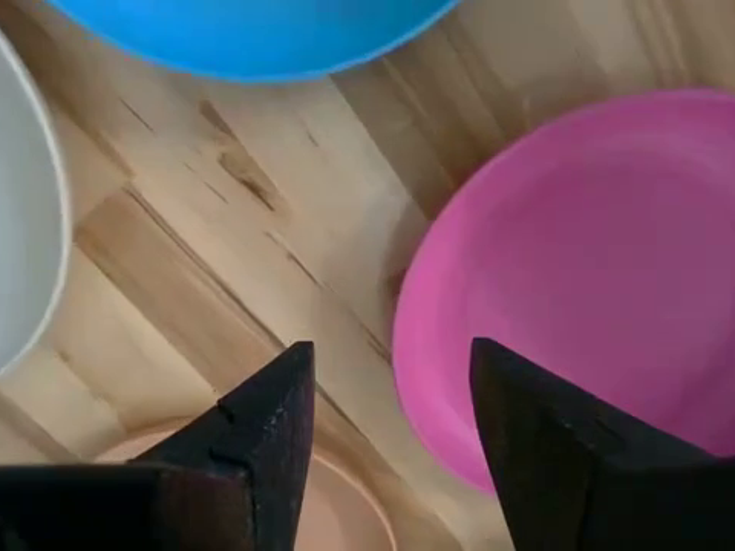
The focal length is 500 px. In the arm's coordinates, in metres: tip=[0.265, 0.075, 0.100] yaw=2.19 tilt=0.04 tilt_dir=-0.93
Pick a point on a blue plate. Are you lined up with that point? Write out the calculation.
Blue plate: at (244, 40)
Going straight down, the gripper lands at: (384, 227)
Error right in the picture ≈ -0.051 m
Error up in the picture ≈ 0.072 m
Picture right, in the arm's axes = (cos(yaw), sin(yaw)) = (cos(2.19), sin(2.19)) = (-0.580, 0.814)
Picture up, in the arm's axes = (-sin(yaw), cos(yaw)) = (-0.814, -0.580)
Move = error right × picture right + error up × picture up = -0.051 × (-0.580, 0.814) + 0.072 × (-0.814, -0.580) = (-0.029, -0.083) m
Target = tip + move = (0.265, 0.075) + (-0.029, -0.083) = (0.236, -0.008) m
Length of the move = √((-0.029)² + (-0.083)²) = 0.088 m
Lined up (within 0.02 m)? 0.088 ≥ 0.02, so no
